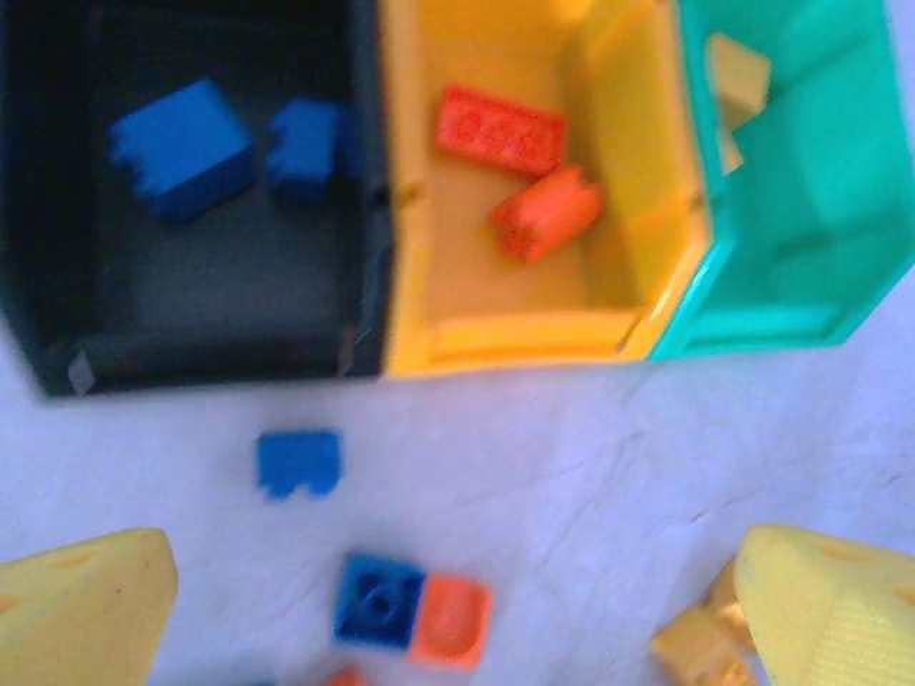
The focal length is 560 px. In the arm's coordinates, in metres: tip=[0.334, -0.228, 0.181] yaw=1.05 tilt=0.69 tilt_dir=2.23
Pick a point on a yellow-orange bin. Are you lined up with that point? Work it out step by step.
Yellow-orange bin: pixel (499, 335)
Where the gripper would land, going straight down: (339, 485)
Error right in the picture ≈ 0.057 m
Error up in the picture ≈ 0.061 m
Picture right, in the arm's axes = (cos(yaw), sin(yaw)) = (cos(1.05), sin(1.05)) = (0.498, 0.867)
Picture up, in the arm's axes = (-sin(yaw), cos(yaw)) = (-0.867, 0.498)
Move = error right × picture right + error up × picture up = 0.057 × (0.498, 0.867) + 0.061 × (-0.867, 0.498) = (-0.025, 0.080) m
Target = tip + move = (0.334, -0.228) + (-0.025, 0.080) = (0.309, -0.148) m
Distance to move = √((-0.025)² + 0.080²) = 0.084 m
Lined up (within 0.02 m)? 0.084 ≥ 0.02, so no
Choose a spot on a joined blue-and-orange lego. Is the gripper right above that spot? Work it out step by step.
Joined blue-and-orange lego: pixel (415, 612)
Where the gripper would land, going straight down: (339, 485)
Error right in the picture ≈ 0.029 m
Error up in the picture ≈ -0.049 m
Picture right, in the arm's axes = (cos(yaw), sin(yaw)) = (cos(1.05), sin(1.05)) = (0.498, 0.867)
Picture up, in the arm's axes = (-sin(yaw), cos(yaw)) = (-0.867, 0.498)
Move = error right × picture right + error up × picture up = 0.029 × (0.498, 0.867) + (-0.049) × (-0.867, 0.498) = (0.057, 0.001) m
Target = tip + move = (0.334, -0.228) + (0.057, 0.001) = (0.391, -0.227) m
Distance to move = √(0.057² + 0.001²) = 0.057 m
Lined up (within 0.02 m)? 0.057 ≥ 0.02, so no
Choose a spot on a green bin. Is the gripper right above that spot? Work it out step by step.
Green bin: pixel (801, 285)
Where the gripper would land, going straight down: (339, 485)
Error right in the picture ≈ 0.230 m
Error up in the picture ≈ 0.098 m
Picture right, in the arm's axes = (cos(yaw), sin(yaw)) = (cos(1.05), sin(1.05)) = (0.498, 0.867)
Picture up, in the arm's axes = (-sin(yaw), cos(yaw)) = (-0.867, 0.498)
Move = error right × picture right + error up × picture up = 0.230 × (0.498, 0.867) + 0.098 × (-0.867, 0.498) = (0.030, 0.248) m
Target = tip + move = (0.334, -0.228) + (0.030, 0.248) = (0.364, 0.020) m
Distance to move = √(0.030² + 0.248²) = 0.250 m
Lined up (within 0.02 m)? 0.250 ≥ 0.02, so no
